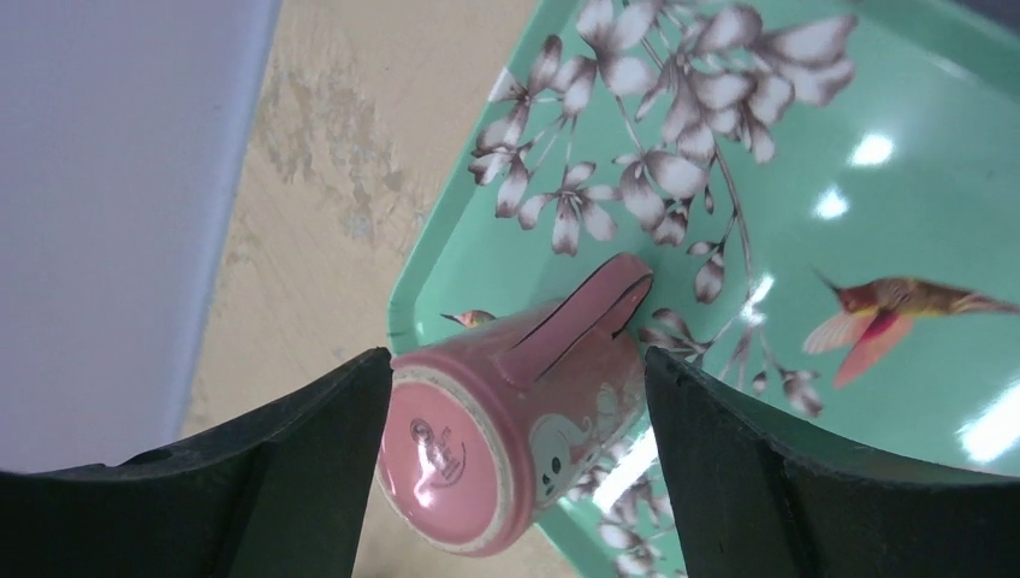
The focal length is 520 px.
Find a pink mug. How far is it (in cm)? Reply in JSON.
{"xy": [519, 396], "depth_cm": 19.0}
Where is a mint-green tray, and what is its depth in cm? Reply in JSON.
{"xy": [848, 201], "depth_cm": 21.1}
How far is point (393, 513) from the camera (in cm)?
42.0
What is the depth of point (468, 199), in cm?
31.5
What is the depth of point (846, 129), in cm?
20.7
